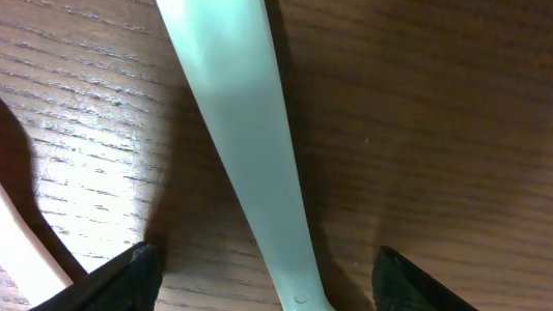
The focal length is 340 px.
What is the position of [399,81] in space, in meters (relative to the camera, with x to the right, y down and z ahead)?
(0.031, -0.019, 0.086)

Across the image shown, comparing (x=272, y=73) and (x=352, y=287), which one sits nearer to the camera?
(x=272, y=73)

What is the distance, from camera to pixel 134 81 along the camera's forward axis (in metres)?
0.080

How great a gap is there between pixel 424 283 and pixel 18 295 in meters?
0.112

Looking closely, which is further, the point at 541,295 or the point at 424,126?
the point at 541,295

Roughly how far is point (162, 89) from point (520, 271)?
0.399 ft

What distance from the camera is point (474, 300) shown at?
113 mm

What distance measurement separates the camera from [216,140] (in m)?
0.080

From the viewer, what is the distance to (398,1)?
0.079 m

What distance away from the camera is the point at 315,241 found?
99mm

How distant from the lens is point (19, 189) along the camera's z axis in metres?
0.086

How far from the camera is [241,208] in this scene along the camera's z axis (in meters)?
0.094

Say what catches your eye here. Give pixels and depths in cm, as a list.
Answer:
- pale green utensil (234, 100): 7.7 cm

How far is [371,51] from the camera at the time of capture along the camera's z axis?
0.083 metres

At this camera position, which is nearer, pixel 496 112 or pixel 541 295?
pixel 496 112

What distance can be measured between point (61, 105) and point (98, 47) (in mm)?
17

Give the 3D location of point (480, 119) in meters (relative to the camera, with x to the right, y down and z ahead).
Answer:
(0.054, -0.010, 0.092)

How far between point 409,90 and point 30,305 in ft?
0.410
